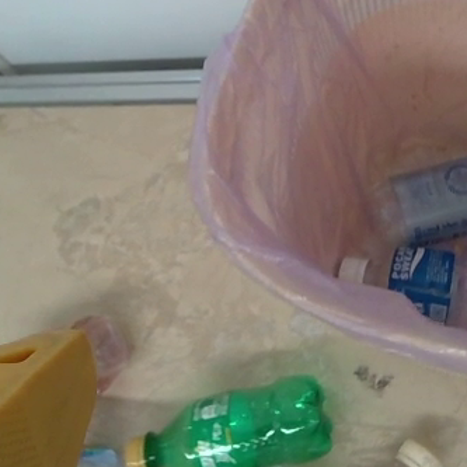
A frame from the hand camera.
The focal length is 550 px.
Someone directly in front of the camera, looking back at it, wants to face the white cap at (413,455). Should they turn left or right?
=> left
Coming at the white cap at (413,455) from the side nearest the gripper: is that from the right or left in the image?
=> left
